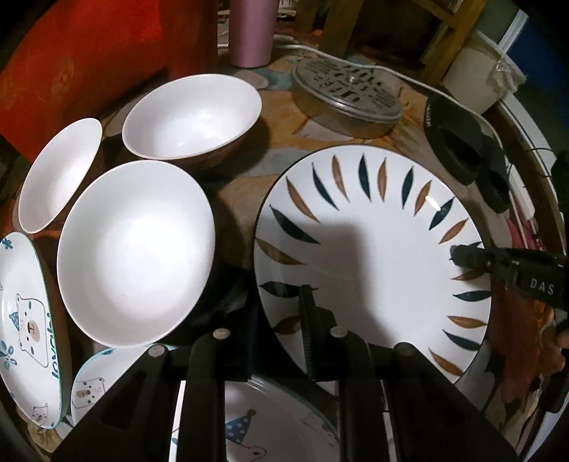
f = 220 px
Could you estimate how far the surface at column 457, row 227 is from the camera in cm? Round it. Just the number. 16
Estimate the camera's range to the surface at column 136, row 203. Give it in cm. Round it. Just the number. 12
How far from the surface at column 438, row 282 is the surface at column 317, row 364 in cm? Round it. Just the number. 15
